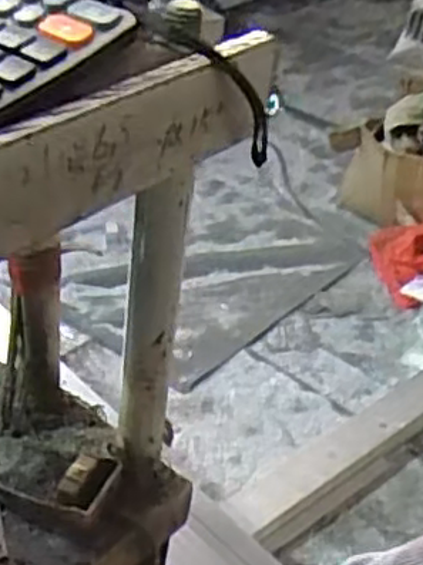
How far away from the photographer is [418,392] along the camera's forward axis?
1.676m

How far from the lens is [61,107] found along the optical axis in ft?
1.154

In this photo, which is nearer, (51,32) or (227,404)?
(51,32)

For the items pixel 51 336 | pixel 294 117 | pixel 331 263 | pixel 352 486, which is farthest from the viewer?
pixel 294 117

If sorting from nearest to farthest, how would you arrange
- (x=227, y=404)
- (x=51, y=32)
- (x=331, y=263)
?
(x=51, y=32), (x=227, y=404), (x=331, y=263)

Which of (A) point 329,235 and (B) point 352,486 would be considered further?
(A) point 329,235

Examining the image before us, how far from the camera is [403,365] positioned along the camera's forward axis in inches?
72.18

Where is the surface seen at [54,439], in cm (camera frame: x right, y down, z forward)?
(-11.8, 11.8, 62.7)

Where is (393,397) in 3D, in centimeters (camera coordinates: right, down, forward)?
(34.7, 22.2, 164.9)

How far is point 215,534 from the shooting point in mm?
1225

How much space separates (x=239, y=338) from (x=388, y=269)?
446mm

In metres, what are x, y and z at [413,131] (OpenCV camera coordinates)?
(0.483, -0.356, 2.185)

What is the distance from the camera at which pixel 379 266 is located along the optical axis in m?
2.100

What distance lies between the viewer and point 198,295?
1.946 meters

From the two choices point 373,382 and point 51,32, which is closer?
point 51,32

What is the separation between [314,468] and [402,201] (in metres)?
0.848

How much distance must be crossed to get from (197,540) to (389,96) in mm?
2036

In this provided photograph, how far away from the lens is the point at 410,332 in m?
1.927

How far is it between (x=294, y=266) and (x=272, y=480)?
0.737 m

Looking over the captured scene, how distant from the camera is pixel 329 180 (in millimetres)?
2433

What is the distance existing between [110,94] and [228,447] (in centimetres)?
129.2

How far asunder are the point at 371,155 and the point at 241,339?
0.610 meters

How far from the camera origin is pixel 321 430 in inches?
65.90
